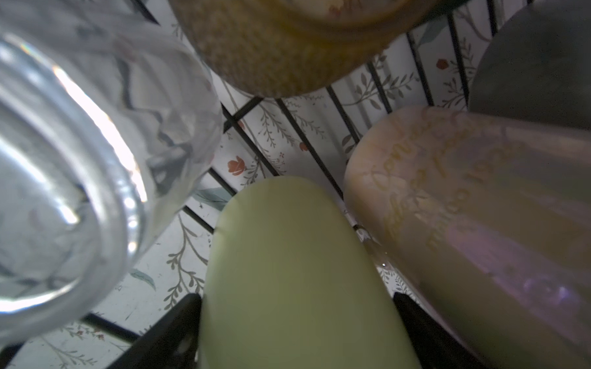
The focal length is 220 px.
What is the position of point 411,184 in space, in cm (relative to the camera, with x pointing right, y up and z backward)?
(4.5, 0.0, -8.5)

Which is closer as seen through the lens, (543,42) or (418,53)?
(543,42)

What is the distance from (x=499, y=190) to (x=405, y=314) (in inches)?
2.05

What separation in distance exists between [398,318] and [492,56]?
147 mm

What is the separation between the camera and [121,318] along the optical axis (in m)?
0.169

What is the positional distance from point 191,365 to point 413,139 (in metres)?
0.128

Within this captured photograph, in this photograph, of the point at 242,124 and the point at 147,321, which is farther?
the point at 147,321

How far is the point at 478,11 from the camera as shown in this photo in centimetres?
14.8

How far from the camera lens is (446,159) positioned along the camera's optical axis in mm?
81

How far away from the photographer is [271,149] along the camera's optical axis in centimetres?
14.8

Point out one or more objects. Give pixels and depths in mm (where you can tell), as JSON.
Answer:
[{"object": "pink mug", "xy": [478, 210], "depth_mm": 64}, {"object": "clear glass", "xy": [53, 160]}, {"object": "light green mug", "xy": [292, 246]}]

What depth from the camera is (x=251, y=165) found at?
149mm

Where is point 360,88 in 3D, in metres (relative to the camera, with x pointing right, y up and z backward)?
(0.044, 0.061, -0.147)

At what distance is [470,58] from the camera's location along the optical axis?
0.159 m

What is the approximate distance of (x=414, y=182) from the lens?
0.084 meters

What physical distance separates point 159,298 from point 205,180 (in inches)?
3.90

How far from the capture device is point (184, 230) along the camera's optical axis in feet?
0.508

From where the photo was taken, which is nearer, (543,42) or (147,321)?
(543,42)
